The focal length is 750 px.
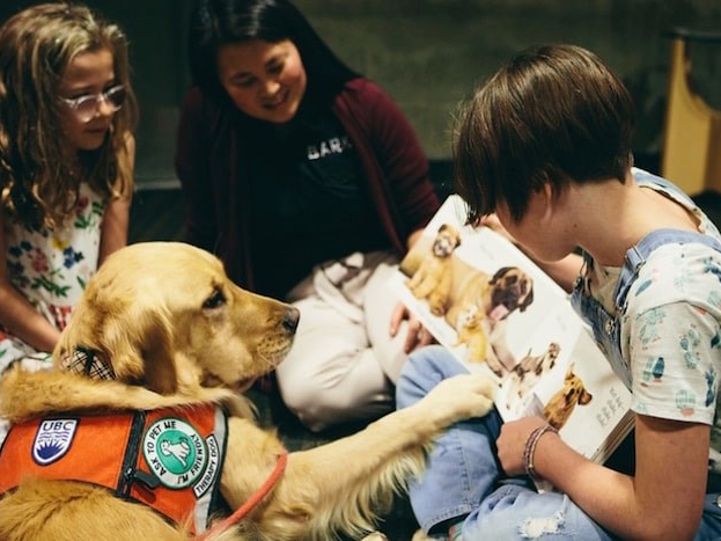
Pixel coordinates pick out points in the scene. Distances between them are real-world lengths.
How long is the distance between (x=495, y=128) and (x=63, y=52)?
1126 millimetres

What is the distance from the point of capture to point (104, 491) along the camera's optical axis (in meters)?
1.12

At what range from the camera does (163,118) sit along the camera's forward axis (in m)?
3.90

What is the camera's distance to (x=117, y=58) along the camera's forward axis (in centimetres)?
184

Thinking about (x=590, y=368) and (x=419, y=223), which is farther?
(x=419, y=223)

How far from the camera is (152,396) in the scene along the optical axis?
1.24m

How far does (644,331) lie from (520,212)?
0.23 metres

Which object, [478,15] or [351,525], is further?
[478,15]

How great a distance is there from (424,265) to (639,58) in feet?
9.22

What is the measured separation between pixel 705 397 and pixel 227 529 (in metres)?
0.78

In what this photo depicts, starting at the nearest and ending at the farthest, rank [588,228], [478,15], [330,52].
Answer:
[588,228]
[330,52]
[478,15]

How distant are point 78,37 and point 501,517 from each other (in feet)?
4.50

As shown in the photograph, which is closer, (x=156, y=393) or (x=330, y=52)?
(x=156, y=393)

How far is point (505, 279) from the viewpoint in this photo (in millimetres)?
1605

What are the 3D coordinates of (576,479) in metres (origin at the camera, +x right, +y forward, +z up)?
(0.33, 1.14, -0.32)

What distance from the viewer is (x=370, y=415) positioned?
1.89m

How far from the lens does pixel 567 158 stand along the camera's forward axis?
988 mm

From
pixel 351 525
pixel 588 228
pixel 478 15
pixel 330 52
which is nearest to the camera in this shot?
pixel 588 228

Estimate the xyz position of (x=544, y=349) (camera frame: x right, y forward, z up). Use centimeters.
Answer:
(36, 144, -15)

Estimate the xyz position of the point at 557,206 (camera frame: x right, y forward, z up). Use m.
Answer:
(0.27, 1.02, 0.09)

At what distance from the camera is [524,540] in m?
1.17

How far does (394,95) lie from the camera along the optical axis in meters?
4.06

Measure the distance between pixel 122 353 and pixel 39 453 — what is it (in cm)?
19
